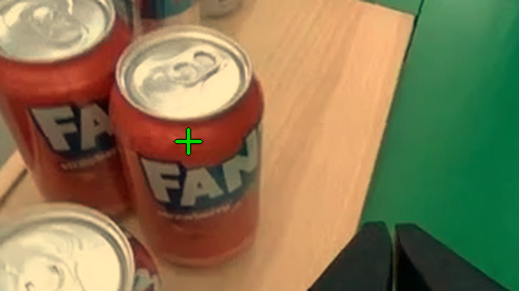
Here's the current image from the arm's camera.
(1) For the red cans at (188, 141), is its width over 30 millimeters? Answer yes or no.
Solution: Yes
